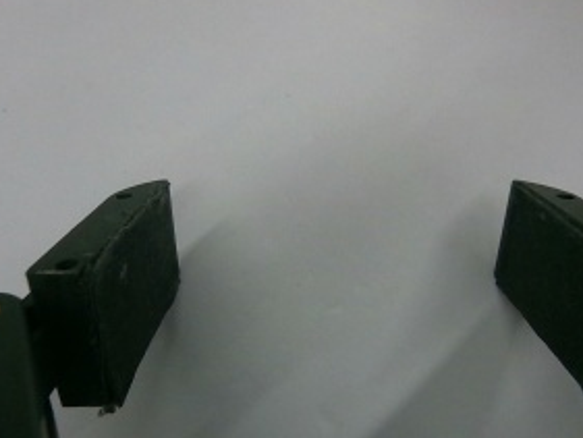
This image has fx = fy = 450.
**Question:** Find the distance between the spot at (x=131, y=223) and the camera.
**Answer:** 3.2 inches

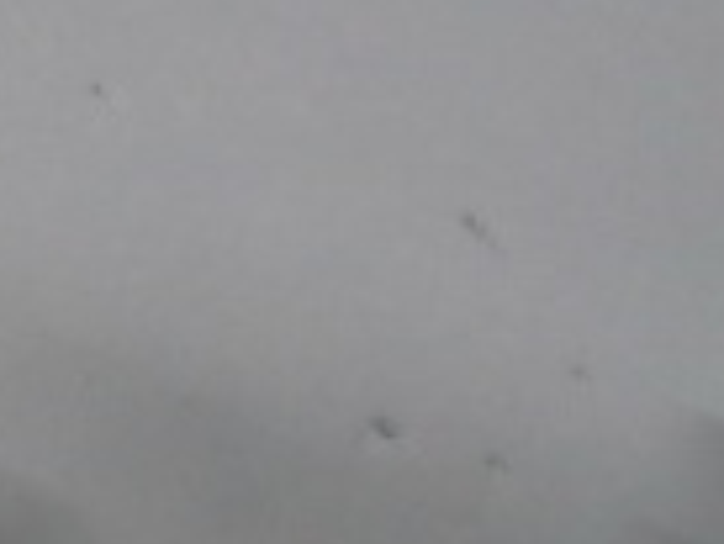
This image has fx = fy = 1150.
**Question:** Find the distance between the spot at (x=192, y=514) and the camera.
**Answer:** 4.5 inches

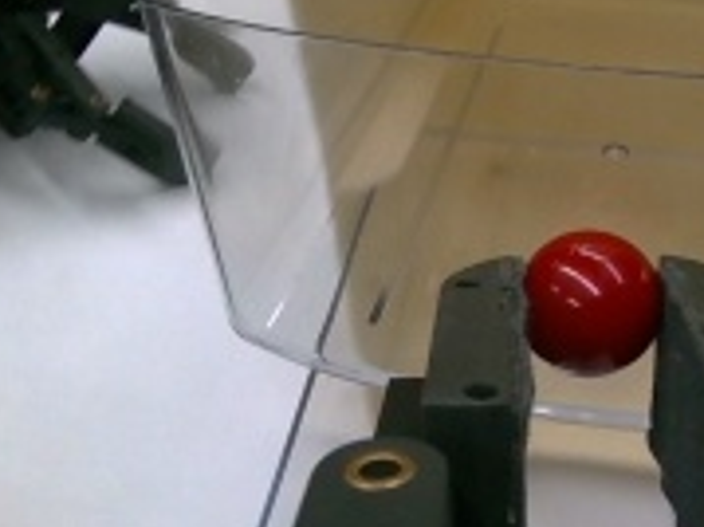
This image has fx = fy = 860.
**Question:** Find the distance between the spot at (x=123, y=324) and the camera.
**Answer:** 12.9 inches

